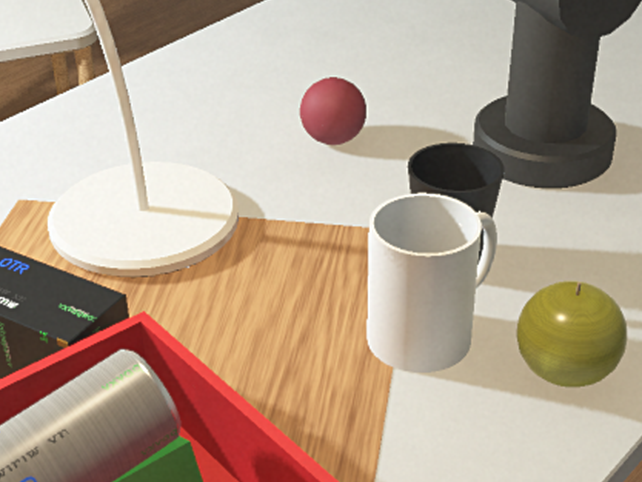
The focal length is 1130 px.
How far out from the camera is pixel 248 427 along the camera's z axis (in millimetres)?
711

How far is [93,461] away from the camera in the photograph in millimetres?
657

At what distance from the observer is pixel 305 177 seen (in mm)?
1082

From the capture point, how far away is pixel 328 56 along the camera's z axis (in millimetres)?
1299

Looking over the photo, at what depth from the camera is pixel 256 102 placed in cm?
120.9

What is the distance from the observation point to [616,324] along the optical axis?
0.80m

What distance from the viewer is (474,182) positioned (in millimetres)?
955

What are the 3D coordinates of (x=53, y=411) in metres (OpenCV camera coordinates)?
(-0.158, 0.101, 0.662)

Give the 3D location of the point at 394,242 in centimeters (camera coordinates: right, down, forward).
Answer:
(5.7, 0.1, 87.1)

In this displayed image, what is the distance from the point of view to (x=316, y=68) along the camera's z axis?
127.3 centimetres

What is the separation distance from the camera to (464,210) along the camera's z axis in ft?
2.76
